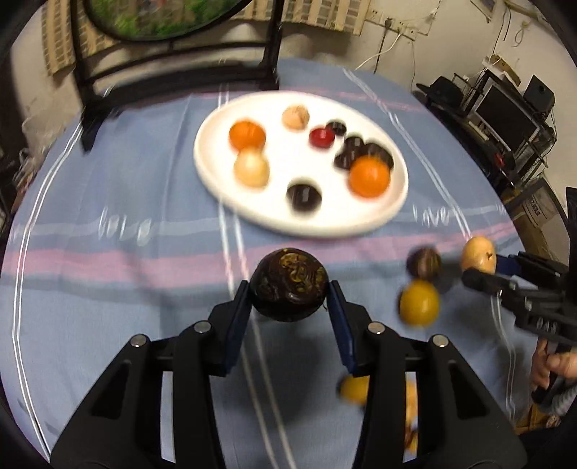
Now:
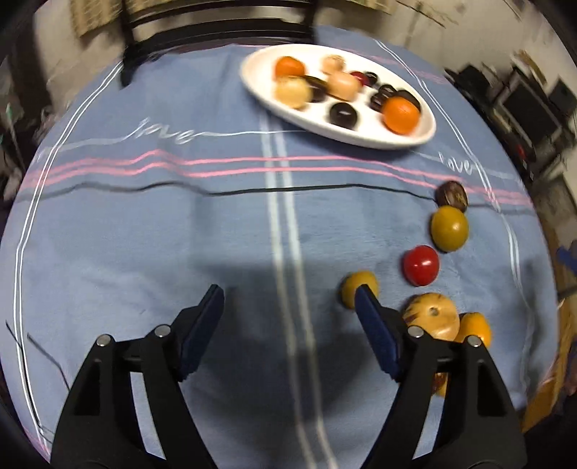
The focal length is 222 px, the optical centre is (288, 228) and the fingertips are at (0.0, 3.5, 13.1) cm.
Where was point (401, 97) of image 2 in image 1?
[370, 155]
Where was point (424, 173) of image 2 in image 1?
[396, 241]
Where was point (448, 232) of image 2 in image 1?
[416, 314]
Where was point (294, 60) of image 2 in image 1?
[250, 125]
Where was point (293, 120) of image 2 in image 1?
[247, 215]
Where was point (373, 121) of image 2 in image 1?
[339, 189]
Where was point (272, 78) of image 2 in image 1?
[228, 150]
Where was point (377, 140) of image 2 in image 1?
[342, 227]
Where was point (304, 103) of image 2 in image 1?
[264, 180]
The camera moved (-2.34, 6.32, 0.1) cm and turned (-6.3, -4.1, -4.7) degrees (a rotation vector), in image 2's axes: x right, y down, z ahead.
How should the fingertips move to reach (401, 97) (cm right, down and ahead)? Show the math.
Match in image 1: (370, 155)
Lens distortion: too large to triangulate
Depth ≈ 20.5 cm
Right of the camera ≈ 13.5 cm
Down from the camera ≈ -15.6 cm
From the fingertips = (right, down, depth) − fingertips = (13.5, -15.6, 20.5) − (0.0, 3.5, 13.1) = (13.5, -19.1, 7.4) cm
Between the fingers? no
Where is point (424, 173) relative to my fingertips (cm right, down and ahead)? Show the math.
Match in image 1: (396, 241)
Lens distortion: too large to triangulate
Depth ≈ 21.3 cm
Right of the camera ≈ 15.6 cm
Down from the camera ≈ -6.3 cm
From the fingertips = (right, down, depth) − fingertips = (15.6, -6.3, 21.3) − (0.0, 3.5, 13.1) = (15.6, -9.8, 8.2) cm
Between the fingers? no
